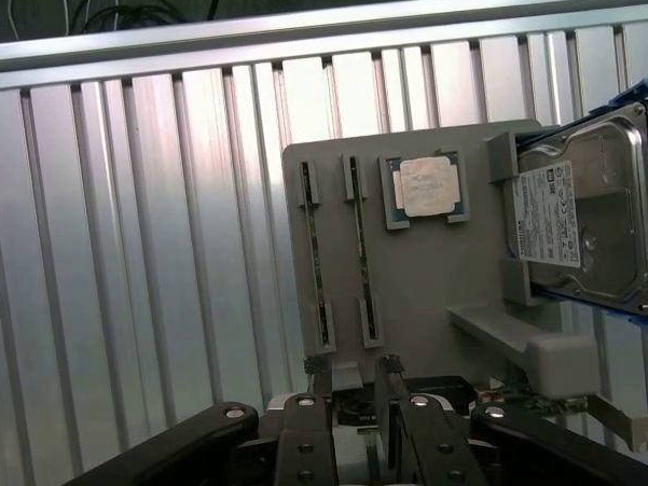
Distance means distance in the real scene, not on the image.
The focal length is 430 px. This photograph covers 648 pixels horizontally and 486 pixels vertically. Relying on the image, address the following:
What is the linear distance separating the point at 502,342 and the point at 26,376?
14.09 inches

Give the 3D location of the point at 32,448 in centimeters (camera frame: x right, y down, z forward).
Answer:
(-23.4, 16.5, 34.0)

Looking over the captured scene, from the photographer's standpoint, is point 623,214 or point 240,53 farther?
point 240,53

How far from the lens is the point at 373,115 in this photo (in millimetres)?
339

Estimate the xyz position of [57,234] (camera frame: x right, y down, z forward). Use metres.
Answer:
(-0.212, -0.007, 0.337)

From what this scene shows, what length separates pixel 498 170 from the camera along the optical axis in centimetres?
31.8

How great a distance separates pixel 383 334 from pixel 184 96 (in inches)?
9.54

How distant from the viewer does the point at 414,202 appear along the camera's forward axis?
0.319m

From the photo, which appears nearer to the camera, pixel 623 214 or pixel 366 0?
pixel 623 214

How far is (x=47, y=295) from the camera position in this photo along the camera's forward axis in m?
0.338

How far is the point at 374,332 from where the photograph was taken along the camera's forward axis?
12.53 inches

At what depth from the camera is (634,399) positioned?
349 mm

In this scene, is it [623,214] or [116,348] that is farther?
[116,348]

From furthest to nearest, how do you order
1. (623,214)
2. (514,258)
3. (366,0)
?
(366,0)
(514,258)
(623,214)

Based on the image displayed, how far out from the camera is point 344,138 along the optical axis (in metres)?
0.331

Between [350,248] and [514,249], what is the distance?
12.4 centimetres

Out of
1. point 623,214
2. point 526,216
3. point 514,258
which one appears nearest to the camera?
point 623,214

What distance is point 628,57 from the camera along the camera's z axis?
341 millimetres

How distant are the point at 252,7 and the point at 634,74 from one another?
1087 mm

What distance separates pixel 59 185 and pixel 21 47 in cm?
11.2

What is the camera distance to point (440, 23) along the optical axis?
1.118ft

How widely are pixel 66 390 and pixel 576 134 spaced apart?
405 mm

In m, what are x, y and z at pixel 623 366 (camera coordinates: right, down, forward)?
(0.250, 0.104, 0.348)
